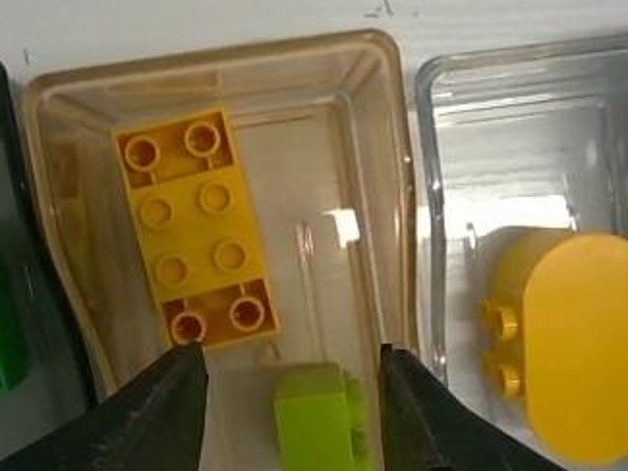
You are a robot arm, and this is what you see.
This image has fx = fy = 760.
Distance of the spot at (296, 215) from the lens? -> About 22.8cm
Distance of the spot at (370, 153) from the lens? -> About 22.8cm
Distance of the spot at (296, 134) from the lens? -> About 22.7cm
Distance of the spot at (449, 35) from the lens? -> About 22.8cm
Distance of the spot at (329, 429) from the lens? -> About 19.7cm
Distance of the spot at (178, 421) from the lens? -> About 12.8cm
